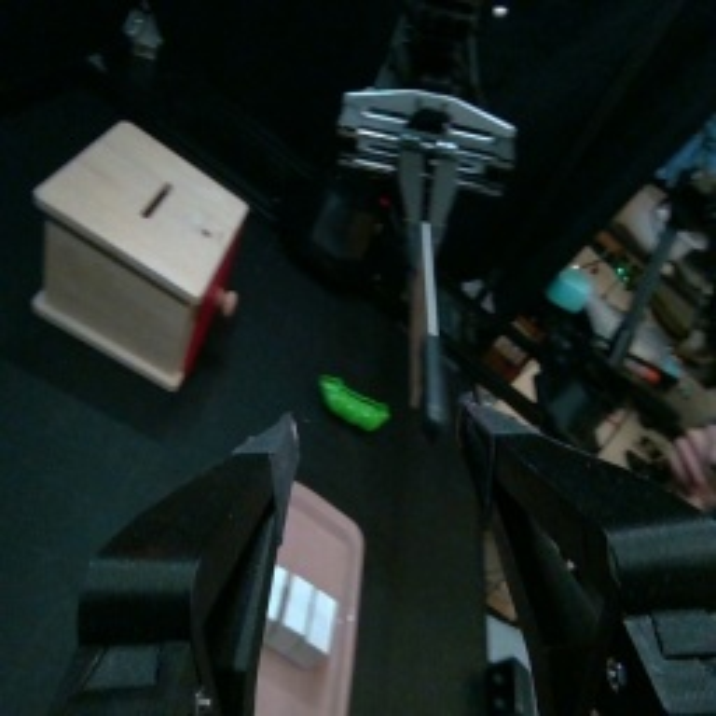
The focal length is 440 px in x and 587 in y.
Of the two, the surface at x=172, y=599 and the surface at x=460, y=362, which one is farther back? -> surface at x=460, y=362
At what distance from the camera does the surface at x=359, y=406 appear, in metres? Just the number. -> 0.559
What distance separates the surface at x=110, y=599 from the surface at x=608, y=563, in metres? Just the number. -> 0.081
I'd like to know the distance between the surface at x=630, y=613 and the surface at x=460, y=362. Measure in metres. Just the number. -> 0.723
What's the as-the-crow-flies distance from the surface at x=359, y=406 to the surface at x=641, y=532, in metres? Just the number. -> 0.489
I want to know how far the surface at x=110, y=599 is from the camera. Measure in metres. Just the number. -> 0.069
